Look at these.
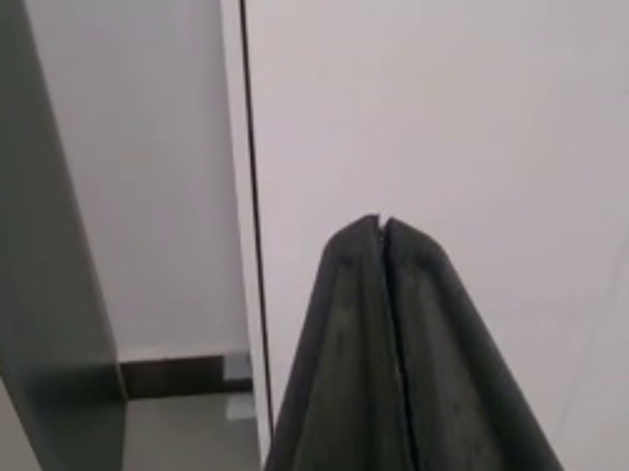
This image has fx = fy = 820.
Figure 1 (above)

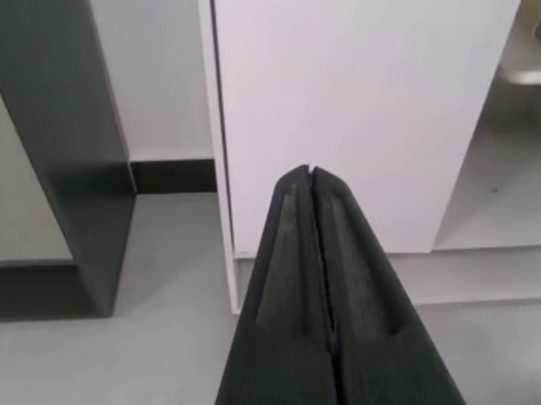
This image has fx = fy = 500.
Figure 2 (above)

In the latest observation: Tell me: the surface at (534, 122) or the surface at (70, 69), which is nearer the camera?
Pretty sure it's the surface at (70, 69).
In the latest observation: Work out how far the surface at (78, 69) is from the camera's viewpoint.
Roughly 693 mm from the viewpoint.
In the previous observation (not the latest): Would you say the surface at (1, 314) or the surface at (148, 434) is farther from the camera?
It would be the surface at (148, 434).
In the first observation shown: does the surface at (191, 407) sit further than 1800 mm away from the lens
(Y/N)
N
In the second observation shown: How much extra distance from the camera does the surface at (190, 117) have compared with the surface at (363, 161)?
The surface at (190, 117) is farther by 316 mm.
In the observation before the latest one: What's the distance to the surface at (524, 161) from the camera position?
Close to 566 mm.
